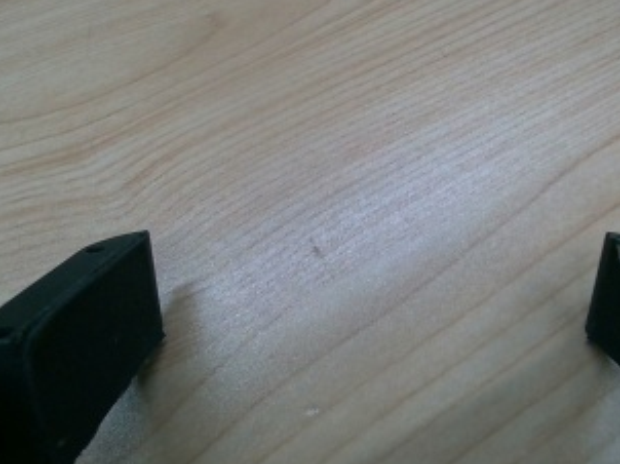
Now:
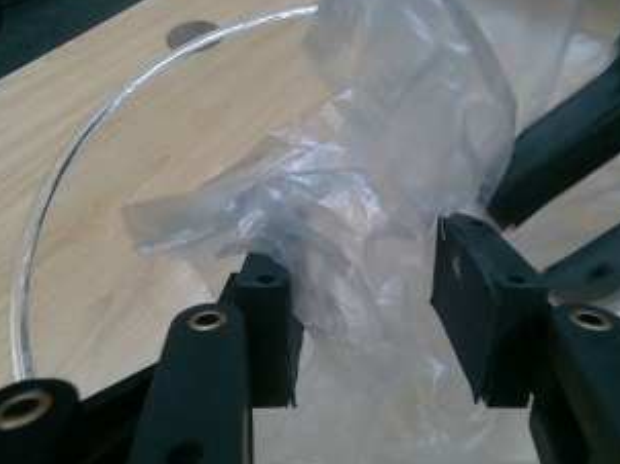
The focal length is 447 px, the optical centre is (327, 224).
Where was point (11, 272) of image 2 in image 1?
out of view
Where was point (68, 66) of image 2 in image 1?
out of view
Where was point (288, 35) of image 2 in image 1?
out of view
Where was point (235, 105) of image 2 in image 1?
out of view
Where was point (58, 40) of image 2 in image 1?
out of view
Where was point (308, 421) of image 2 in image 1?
out of view
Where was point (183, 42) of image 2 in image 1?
out of view
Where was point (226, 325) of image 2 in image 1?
on the gripper
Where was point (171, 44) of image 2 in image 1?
out of view
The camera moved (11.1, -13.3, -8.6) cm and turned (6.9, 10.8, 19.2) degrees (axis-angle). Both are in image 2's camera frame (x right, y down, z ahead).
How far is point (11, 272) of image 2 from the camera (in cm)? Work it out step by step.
Match in image 1: out of view, so can't triangulate
Estimated depth ≈ 27.1 cm
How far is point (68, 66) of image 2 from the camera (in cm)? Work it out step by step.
Match in image 1: out of view, so can't triangulate
Estimated depth ≈ 38.0 cm
